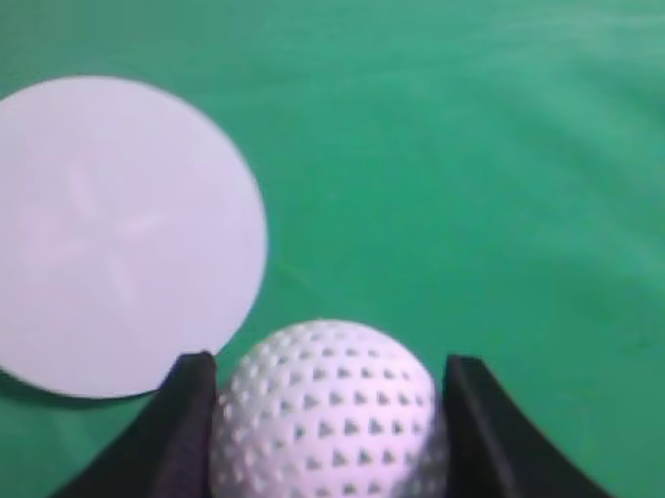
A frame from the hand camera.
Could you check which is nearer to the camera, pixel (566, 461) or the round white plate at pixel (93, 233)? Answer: pixel (566, 461)
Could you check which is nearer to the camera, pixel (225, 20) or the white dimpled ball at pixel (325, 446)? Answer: white dimpled ball at pixel (325, 446)
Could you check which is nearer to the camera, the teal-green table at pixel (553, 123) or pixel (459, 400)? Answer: pixel (459, 400)
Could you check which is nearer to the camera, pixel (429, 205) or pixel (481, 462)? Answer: pixel (481, 462)
